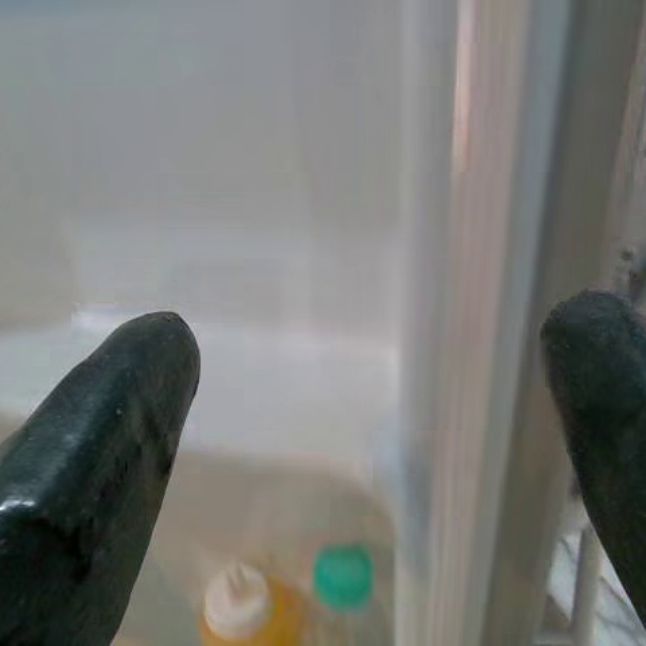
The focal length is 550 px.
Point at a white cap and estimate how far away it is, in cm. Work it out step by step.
Pixel: (238, 604)
Opposite edges: (205, 601), (271, 601)
Size in the image = 271 - 205 = 66 px
Real size ≈ 3.7 cm
Distance = focal length * real size / size in the image = 550 * 3.7 / 66 = 30.8 cm
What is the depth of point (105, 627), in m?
0.069
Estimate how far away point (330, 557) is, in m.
0.275
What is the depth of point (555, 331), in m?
0.094
